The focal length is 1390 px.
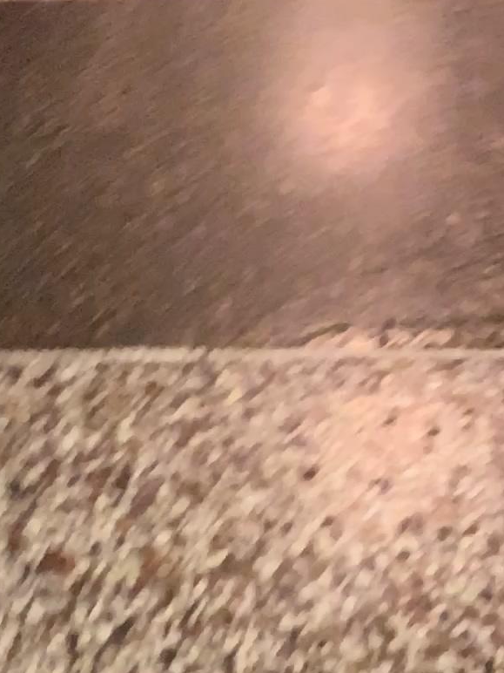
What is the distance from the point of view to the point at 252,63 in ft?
6.69

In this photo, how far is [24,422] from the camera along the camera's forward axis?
1.56 m

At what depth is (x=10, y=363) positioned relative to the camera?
1625 mm

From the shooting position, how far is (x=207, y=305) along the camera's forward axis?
1.68m

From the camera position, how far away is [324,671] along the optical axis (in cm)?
133

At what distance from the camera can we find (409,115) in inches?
76.2

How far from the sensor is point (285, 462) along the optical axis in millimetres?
1507

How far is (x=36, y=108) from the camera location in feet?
6.47

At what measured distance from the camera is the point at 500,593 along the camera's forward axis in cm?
138
